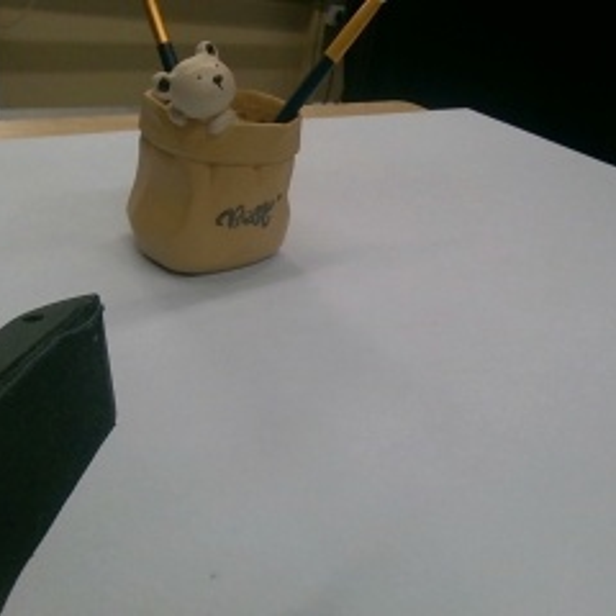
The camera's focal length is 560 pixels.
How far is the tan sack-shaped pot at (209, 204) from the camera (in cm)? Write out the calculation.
Physical size ≈ 7.4 cm
Opposite edges: (138, 171), (288, 191)
Size in the image = √((288 - 138)² + (191 - 171)²) = 151 px
Depth = focal length × physical size / size in the image = 560 × 7.4 / 151 = 27.4 cm
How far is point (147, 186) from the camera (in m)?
0.27
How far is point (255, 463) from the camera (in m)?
0.19
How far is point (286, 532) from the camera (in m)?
0.17
